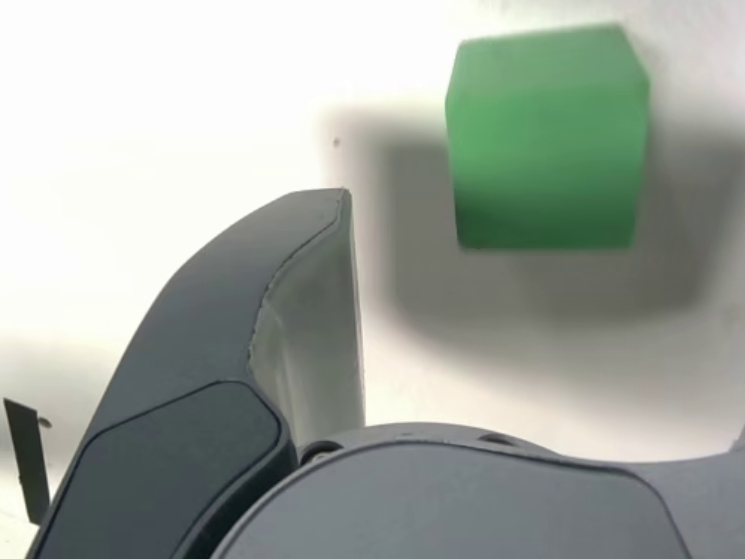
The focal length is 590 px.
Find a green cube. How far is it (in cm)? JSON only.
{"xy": [550, 136], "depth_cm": 11.9}
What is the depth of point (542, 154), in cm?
12.1
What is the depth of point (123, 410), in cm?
7.3
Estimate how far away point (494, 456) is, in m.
0.059
